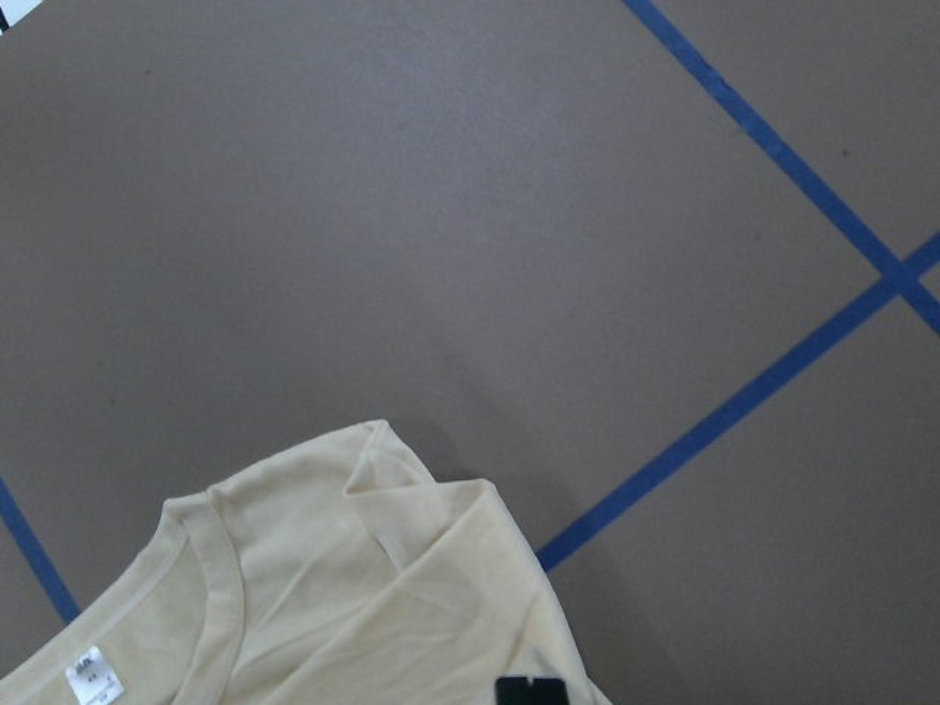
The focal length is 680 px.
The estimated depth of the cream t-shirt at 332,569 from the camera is 30.5 centimetres.
